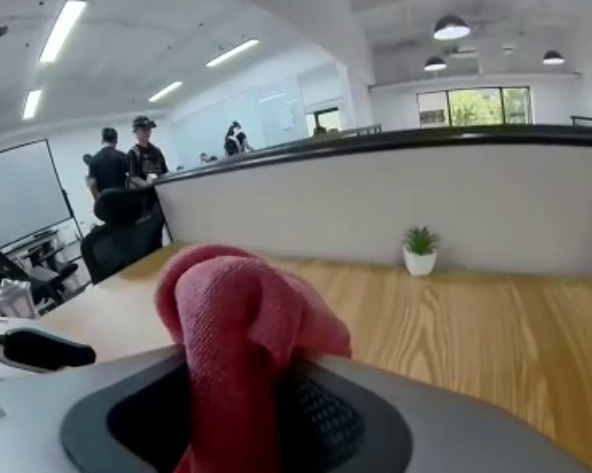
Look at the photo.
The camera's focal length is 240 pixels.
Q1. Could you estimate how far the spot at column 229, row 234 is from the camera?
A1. 713 millimetres

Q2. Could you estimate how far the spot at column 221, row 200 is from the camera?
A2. 677 millimetres

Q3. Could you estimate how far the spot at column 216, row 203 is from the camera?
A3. 690 millimetres

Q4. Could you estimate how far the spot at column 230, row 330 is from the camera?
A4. 75 millimetres

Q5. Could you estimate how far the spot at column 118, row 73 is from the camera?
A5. 3731 millimetres

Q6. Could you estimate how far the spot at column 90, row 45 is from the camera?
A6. 2478 millimetres

